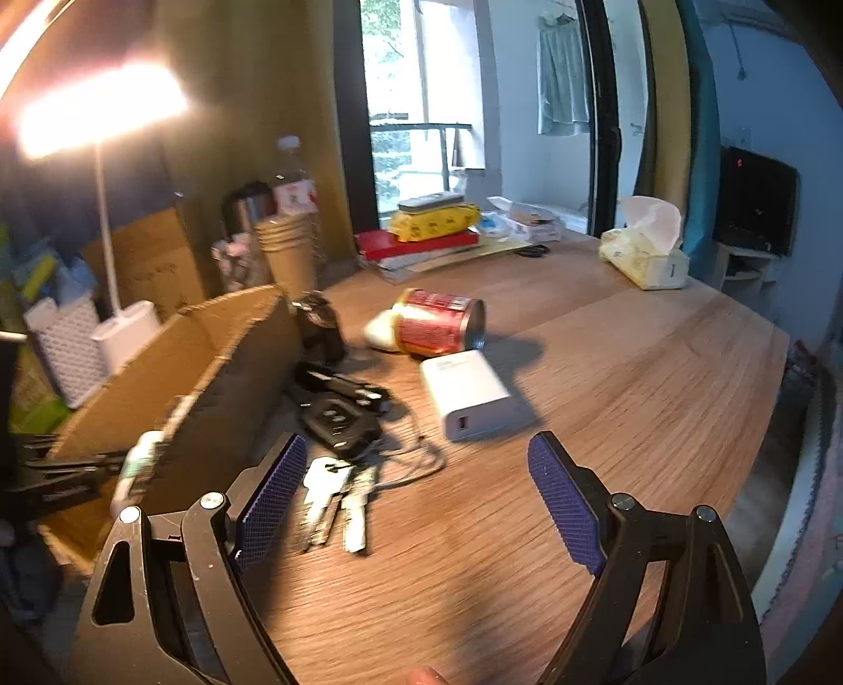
Query: Shooting from very close at one fixed distance, which of the tissue pack or the white power bank would need fewer photos stitched together to cover all of it?
Result: the white power bank
Query: If a waterline drawn on the image rose steadily from its bottom edge, which of the black car key fob or the tissue pack would it reach first?
Result: the black car key fob
Query: When pixel columns are numbered from the right, which object has the smaller column index, the white power bank or the black watch?
Result: the white power bank
Query: Suppose the robot is aiming for the white power bank but is positioned above the black car key fob by mistake. To fix this, should it move left or right?
Result: right
Query: Suppose the robot spins its wrist half a turn around the camera's viewing axis. Would the tissue pack then appear right or left of the black watch?
Result: left
Query: If the image were flipped only top to bottom, which side of the tissue pack would the black car key fob be on, right or left?
Result: left
